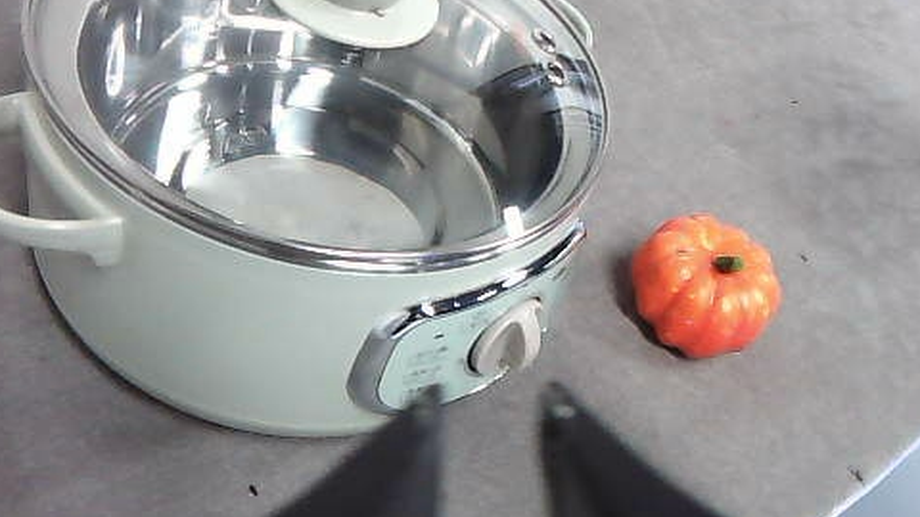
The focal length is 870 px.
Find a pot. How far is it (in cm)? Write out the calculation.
Pixel: (194, 314)
Opposite edges: (21, 18), (557, 301)
Size in the image = sqrt((557 - 21)**2 + (301 - 18)**2) = 606 px
Physical size ~ 23.6 cm
Depth = focal length * physical size / size in the image = 870 * 23.6 / 606 = 33.9 cm
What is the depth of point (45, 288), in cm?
40.9
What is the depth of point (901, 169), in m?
0.707
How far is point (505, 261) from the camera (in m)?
0.328
